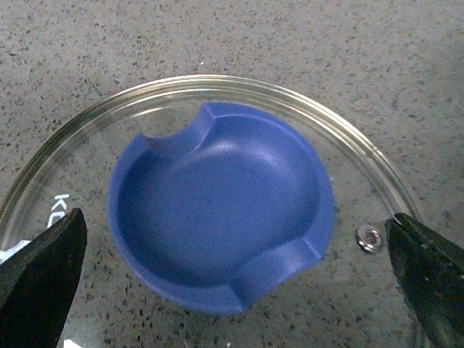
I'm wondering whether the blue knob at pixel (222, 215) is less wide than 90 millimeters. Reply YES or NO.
YES

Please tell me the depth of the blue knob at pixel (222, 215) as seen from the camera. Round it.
About 10 centimeters

